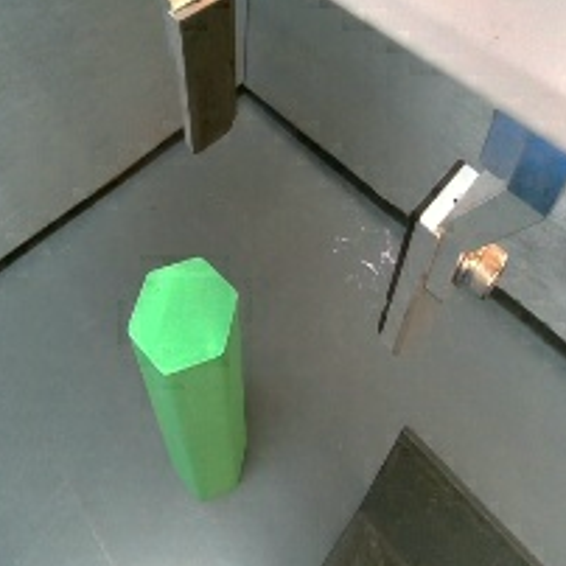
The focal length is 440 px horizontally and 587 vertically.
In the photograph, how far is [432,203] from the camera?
11.2 centimetres

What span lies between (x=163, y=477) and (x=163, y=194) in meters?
0.17

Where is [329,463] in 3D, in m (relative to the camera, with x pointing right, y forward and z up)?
(0.025, 0.239, -0.074)

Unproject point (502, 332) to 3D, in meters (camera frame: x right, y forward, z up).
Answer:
(0.141, 0.285, -0.024)

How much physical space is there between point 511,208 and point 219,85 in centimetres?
8.5

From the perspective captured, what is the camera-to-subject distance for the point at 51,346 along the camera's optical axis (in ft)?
0.88

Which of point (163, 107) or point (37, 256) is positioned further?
point (163, 107)

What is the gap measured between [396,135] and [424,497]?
197mm

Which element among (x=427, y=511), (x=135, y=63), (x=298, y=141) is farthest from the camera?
(x=298, y=141)

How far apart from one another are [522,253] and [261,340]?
17.1 cm

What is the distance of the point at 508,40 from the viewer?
0.06m

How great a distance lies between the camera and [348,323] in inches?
11.18

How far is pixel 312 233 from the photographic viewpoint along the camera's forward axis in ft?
1.05

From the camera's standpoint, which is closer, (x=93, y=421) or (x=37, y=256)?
(x=93, y=421)

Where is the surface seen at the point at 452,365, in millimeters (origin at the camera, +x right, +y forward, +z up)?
(104, 272, -38)

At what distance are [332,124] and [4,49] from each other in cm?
23.6

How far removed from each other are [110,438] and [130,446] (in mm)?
12

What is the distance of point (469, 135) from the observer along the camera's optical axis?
30.0 centimetres

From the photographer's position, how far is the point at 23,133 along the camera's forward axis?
29.7cm

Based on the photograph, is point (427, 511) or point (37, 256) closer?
point (427, 511)

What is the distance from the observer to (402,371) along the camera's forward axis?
0.881 ft

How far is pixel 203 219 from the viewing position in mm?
325

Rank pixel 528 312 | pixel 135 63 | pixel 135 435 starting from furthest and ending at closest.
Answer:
pixel 135 63 > pixel 528 312 > pixel 135 435
